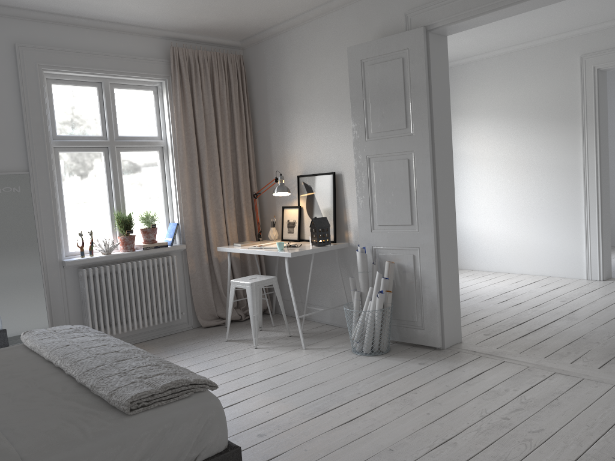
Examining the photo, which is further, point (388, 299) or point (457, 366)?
point (388, 299)

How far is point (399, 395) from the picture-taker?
319 centimetres

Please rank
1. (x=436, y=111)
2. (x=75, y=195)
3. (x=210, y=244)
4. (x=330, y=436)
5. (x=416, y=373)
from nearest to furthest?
(x=330, y=436), (x=416, y=373), (x=436, y=111), (x=75, y=195), (x=210, y=244)

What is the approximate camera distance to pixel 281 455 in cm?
258

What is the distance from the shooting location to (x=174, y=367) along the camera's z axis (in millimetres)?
2220

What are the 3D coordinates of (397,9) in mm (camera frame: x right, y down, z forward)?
(671, -1641, 3982)

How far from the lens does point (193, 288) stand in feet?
16.6

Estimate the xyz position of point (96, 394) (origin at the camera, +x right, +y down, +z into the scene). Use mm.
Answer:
(-794, 622, 2002)

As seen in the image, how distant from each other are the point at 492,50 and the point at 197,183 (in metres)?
4.06

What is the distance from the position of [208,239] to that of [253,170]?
33.7 inches

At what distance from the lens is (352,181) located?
4.51 metres

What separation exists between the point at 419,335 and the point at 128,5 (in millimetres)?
3412

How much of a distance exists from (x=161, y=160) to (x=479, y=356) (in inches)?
128

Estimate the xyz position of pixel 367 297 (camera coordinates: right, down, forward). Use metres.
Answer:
(0.46, 0.53, 4.07)

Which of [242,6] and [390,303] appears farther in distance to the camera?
[242,6]

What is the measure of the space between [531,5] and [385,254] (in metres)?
1.97

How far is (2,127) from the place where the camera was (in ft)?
13.3

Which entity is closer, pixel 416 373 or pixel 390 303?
pixel 416 373

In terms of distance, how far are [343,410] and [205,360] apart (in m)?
1.47

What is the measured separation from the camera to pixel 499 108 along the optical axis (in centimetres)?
667

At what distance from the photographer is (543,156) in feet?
20.7

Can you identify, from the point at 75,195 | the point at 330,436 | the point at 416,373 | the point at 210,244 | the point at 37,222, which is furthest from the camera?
the point at 210,244

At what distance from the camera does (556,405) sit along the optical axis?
9.54ft
